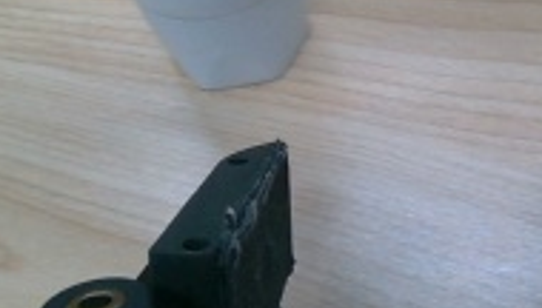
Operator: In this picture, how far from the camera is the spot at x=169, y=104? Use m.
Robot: about 0.156 m
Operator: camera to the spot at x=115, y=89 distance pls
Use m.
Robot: about 0.162 m
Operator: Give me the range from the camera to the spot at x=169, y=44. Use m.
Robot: about 0.145 m
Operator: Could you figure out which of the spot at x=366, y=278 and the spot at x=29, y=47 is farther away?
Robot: the spot at x=29, y=47
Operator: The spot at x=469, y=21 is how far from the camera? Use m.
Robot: about 0.152 m
